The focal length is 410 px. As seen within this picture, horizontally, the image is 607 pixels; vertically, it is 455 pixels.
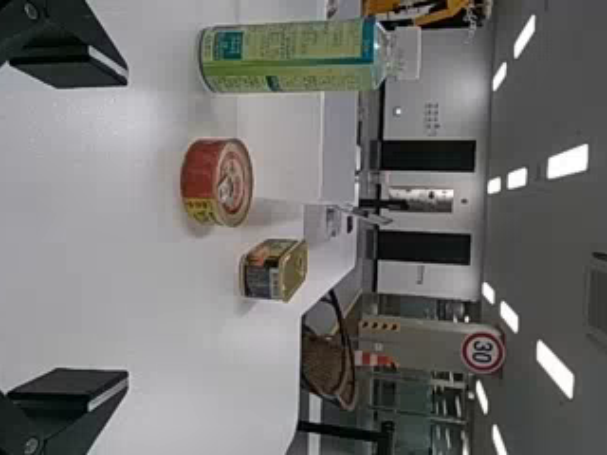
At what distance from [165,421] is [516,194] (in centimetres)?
603.8

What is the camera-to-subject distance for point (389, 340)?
5.642 m

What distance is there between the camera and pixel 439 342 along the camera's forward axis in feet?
18.052

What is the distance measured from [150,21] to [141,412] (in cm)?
26.6

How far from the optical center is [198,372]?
14.37 inches

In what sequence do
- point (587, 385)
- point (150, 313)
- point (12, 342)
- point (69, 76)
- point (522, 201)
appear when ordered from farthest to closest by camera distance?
point (522, 201)
point (587, 385)
point (150, 313)
point (12, 342)
point (69, 76)

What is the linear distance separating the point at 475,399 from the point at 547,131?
4.553m

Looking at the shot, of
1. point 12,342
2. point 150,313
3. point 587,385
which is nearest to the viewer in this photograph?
point 12,342

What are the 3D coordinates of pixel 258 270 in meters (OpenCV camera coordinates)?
(-0.046, 0.044, 0.430)

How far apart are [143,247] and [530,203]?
5.584 metres

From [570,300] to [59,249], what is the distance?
14.405 ft

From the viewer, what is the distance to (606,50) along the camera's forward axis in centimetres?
321.6

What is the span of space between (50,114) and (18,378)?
0.417 ft

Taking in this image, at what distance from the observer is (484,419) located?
6.507m

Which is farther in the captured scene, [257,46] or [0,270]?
[257,46]

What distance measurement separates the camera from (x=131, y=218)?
0.876 feet

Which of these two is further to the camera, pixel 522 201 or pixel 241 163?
pixel 522 201

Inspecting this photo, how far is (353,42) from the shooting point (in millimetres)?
303

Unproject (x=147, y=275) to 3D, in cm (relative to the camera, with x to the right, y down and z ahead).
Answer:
(-10.7, 3.3, 28.6)

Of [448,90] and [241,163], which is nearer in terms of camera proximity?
[241,163]

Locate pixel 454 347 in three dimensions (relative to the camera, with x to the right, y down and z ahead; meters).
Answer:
(2.023, 1.616, 5.424)

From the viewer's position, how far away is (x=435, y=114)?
6.712m

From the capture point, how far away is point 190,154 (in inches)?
12.63
